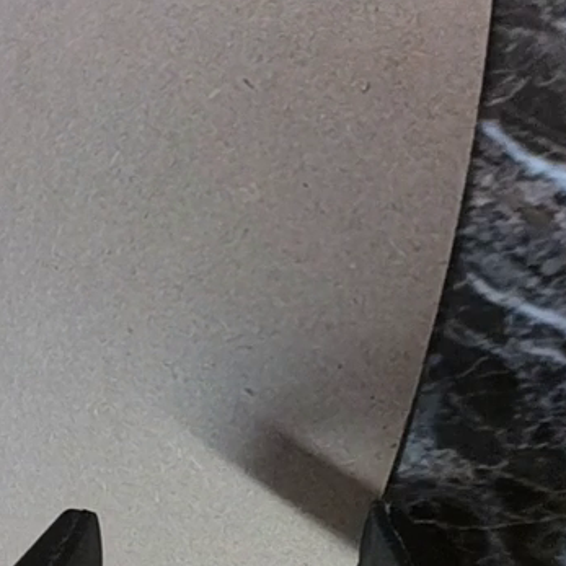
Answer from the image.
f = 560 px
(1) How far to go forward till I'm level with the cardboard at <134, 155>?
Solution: Roughly 56 mm.
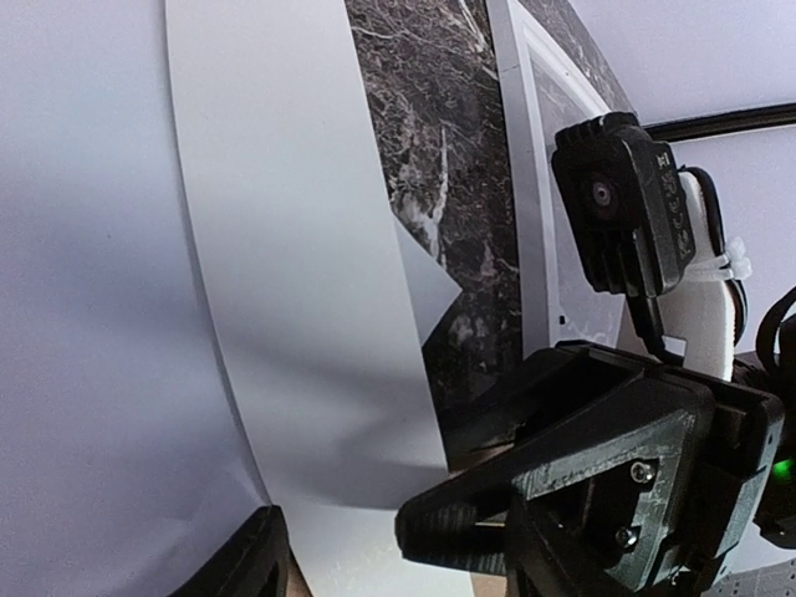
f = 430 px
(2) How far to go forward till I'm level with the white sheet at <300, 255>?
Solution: Roughly 44 mm.
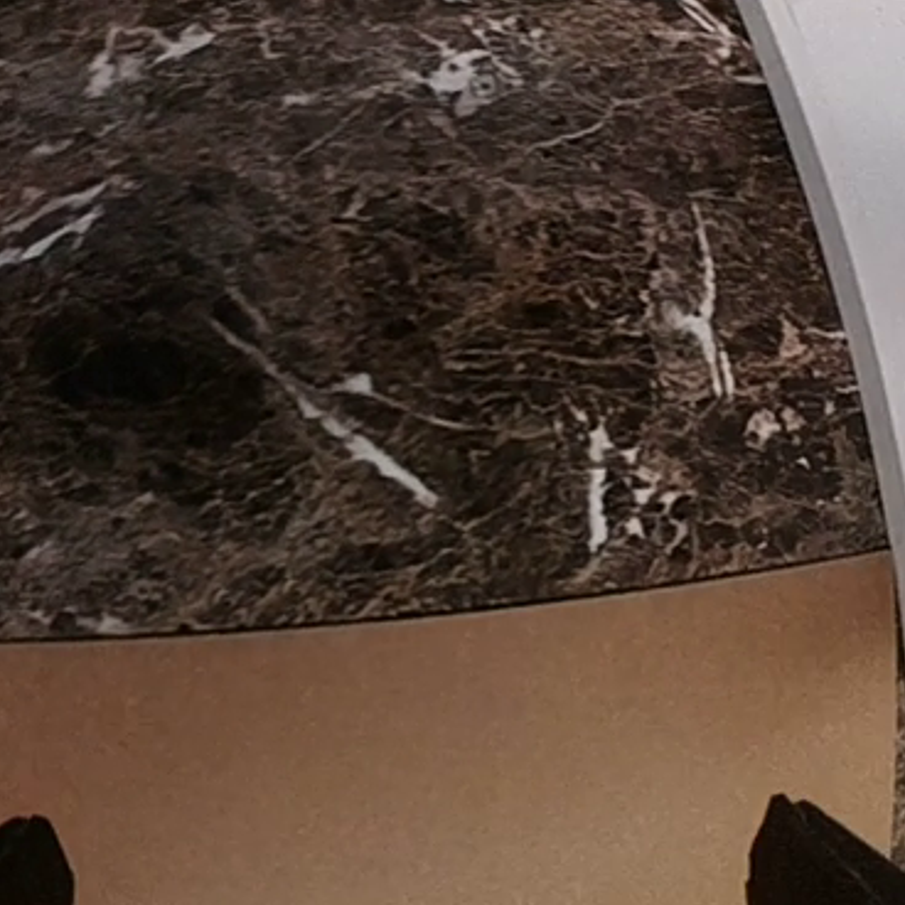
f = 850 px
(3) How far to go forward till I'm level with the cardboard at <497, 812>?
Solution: Roughly 107 mm.
